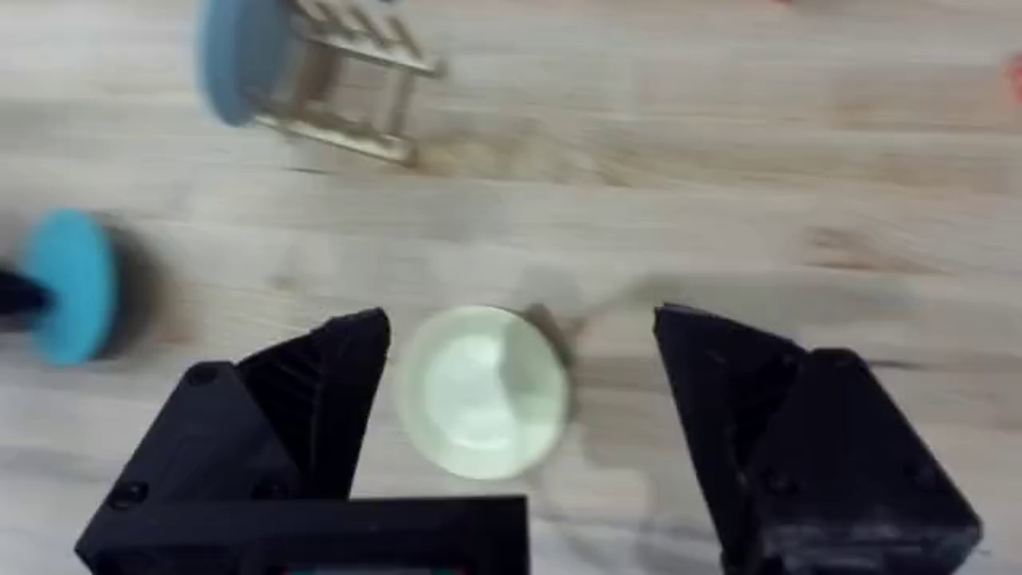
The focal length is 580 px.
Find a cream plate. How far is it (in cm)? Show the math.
Location: (478, 392)
Endpoints: (393, 392), (570, 392)
Size in the image = 570 - 393 = 177 px
Real size ~ 12.3 cm
Depth = focal length * real size / size in the image = 580 * 12.3 / 177 = 40.3 cm
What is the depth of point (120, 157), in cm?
45.5
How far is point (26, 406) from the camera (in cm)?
45.3
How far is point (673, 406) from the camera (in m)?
0.38
